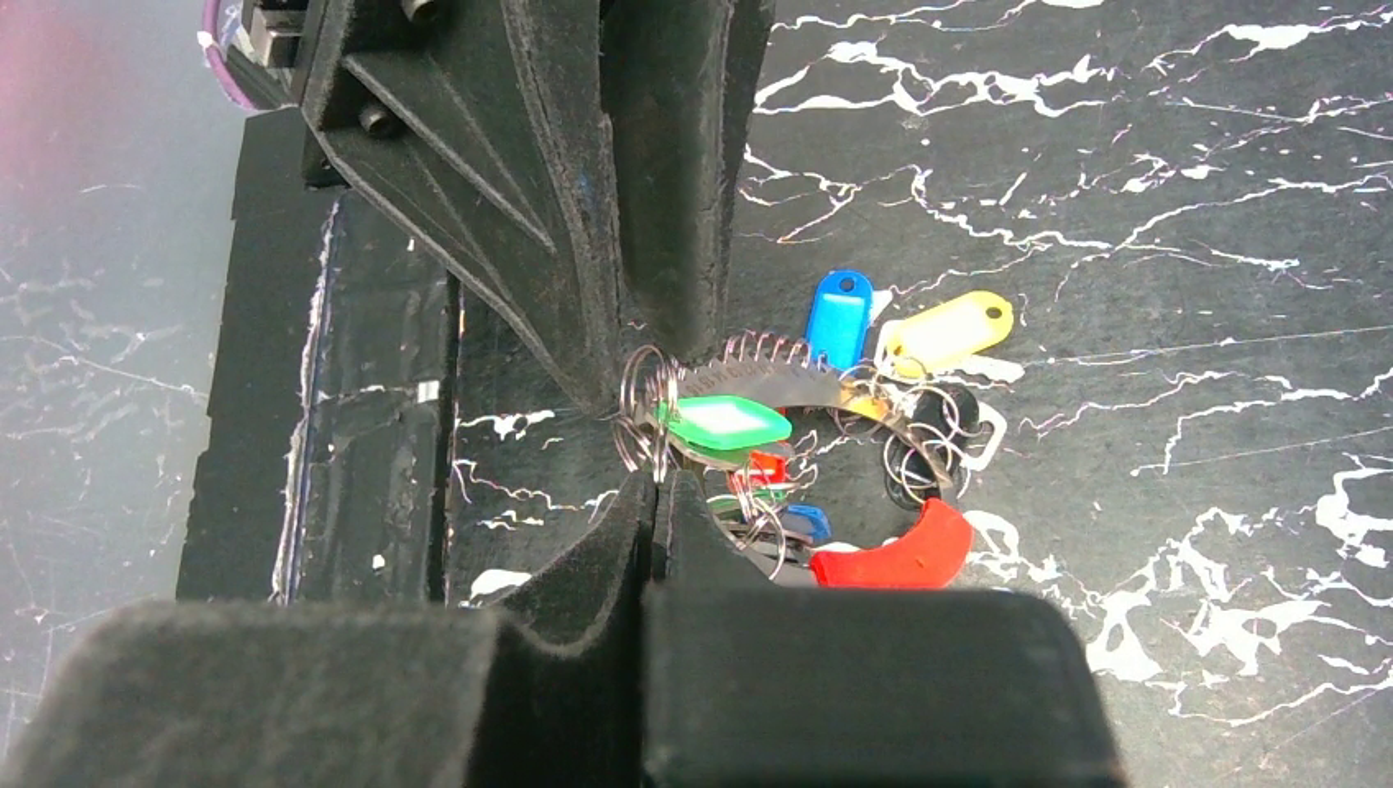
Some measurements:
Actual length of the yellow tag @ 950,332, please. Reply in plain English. close to 5.2 centimeters
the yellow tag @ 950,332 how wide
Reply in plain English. About 2.2 centimeters across.
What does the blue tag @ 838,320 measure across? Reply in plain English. Around 2.2 centimeters across.
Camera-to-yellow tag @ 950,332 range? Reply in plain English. Depth: 26.6 centimeters.
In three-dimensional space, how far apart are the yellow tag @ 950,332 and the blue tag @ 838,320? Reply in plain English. ~4.1 centimeters
